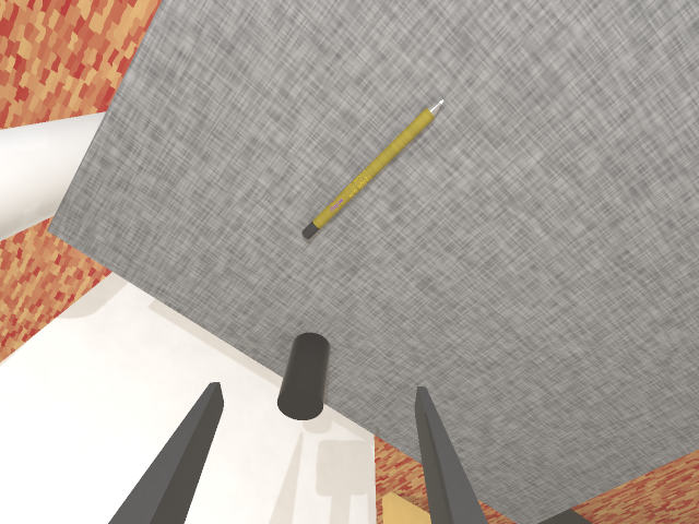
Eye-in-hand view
1. What depth does the camera see the pen @ <372, 168> at? I need it in cm. Digits only.
26.3
2. What depth does the camera see the cylinder @ <305, 378> at? I need it in cm. Digits only.
29.5
3. What depth does the camera see the surface at <401, 421> at? I need it in cm. Digits only.
39.9
4. What depth does the camera see the surface at <83, 358> at? I need it in cm. Digits only.
54.9
5. What depth does the camera see the surface at <82, 371> at? I need it in cm. Digits only.
53.6
6. What depth does the camera see the surface at <536, 266> at? I need it in cm. Digits only.
30.5
